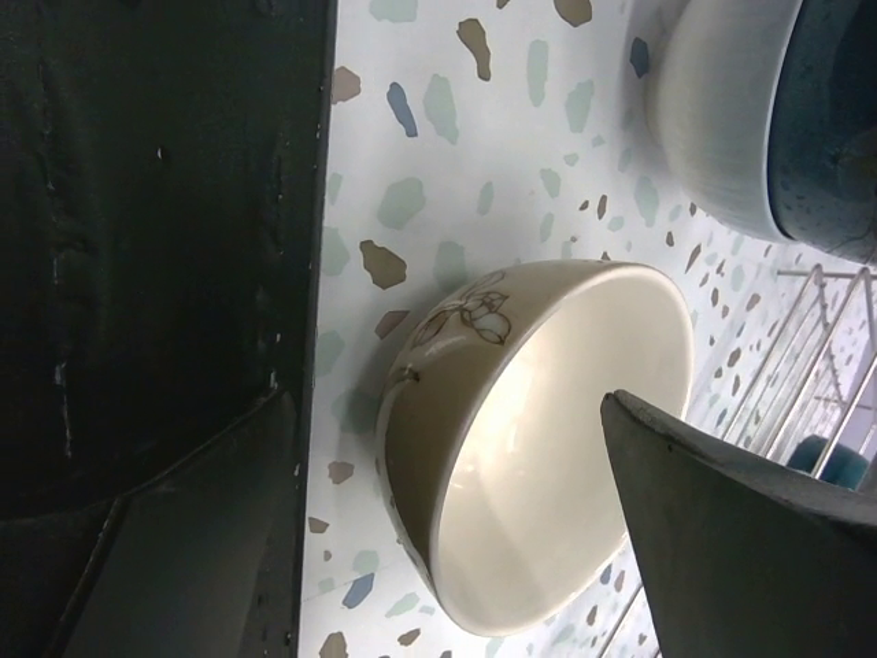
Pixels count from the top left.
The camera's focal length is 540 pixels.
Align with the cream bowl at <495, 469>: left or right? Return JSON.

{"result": "right"}

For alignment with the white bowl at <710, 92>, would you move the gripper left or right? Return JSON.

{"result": "right"}

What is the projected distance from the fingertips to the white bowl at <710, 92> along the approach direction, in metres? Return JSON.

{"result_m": 0.095}

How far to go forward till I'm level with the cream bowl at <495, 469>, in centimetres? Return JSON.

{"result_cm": 1.2}

